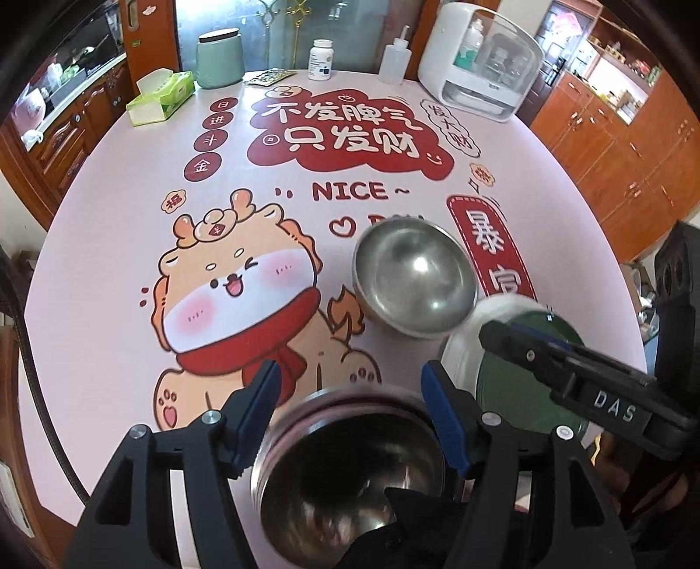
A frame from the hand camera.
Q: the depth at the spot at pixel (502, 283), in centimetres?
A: Roughly 29.7 centimetres.
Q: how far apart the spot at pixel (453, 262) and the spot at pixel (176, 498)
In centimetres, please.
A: Roughly 33.7 centimetres.
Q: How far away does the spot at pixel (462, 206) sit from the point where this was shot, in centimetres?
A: Roughly 33.9 centimetres.
